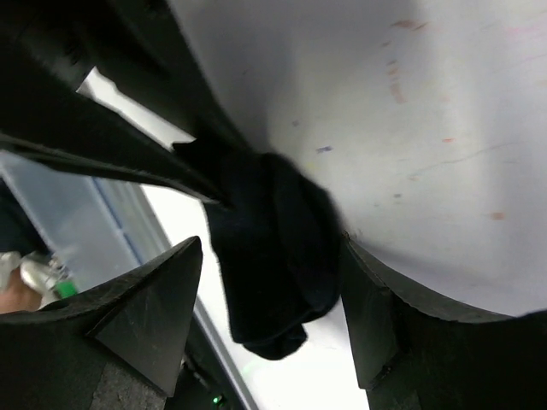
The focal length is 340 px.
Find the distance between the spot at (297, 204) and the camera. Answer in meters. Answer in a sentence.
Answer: The spot at (297, 204) sits about 0.14 metres away.
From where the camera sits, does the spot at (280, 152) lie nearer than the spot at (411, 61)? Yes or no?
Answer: No
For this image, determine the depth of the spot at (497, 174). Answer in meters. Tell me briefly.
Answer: 0.10 metres.
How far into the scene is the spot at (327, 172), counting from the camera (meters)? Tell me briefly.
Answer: About 0.14 metres from the camera.
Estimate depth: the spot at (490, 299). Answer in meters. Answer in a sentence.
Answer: I'd estimate 0.12 metres.
